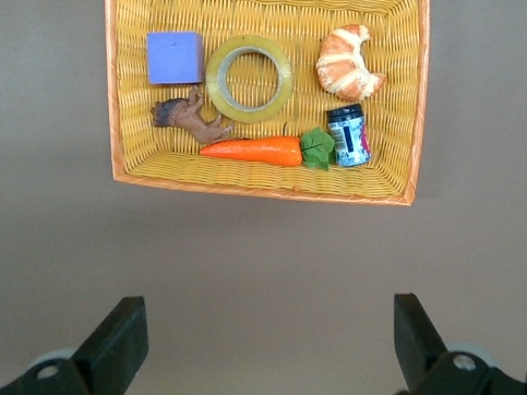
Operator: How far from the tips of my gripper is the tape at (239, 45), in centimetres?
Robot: Roughly 41.9 cm.
